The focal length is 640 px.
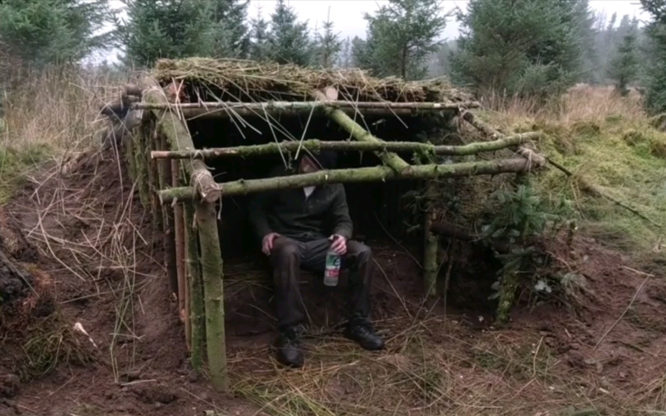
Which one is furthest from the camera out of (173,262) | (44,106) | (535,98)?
(535,98)

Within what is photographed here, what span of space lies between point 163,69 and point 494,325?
3268mm

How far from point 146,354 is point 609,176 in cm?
597

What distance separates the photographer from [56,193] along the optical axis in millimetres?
5957

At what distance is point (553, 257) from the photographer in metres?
5.04

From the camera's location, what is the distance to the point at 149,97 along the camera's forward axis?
4.53m

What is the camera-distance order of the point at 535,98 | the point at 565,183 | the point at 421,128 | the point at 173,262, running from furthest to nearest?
1. the point at 535,98
2. the point at 565,183
3. the point at 421,128
4. the point at 173,262

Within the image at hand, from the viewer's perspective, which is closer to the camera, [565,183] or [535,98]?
[565,183]

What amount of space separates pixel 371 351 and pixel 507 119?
5.05 metres

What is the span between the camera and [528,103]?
11039mm

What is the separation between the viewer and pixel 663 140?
30.5 feet

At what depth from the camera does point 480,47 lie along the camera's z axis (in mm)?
14430

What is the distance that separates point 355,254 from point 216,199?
1538mm

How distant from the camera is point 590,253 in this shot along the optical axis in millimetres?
5719

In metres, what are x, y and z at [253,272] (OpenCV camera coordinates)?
(-0.67, 0.55, 5.49)

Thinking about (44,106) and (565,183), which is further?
(44,106)

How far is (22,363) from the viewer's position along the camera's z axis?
3.81 m

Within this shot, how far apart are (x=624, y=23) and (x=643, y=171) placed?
255 feet

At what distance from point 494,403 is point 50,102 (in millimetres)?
7022

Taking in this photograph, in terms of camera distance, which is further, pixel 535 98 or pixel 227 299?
pixel 535 98

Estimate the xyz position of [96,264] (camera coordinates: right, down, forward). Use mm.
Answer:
(-1869, 450, 5102)

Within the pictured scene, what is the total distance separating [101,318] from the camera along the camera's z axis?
4605 millimetres

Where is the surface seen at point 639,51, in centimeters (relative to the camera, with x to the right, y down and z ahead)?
(1013, -518, 2130)
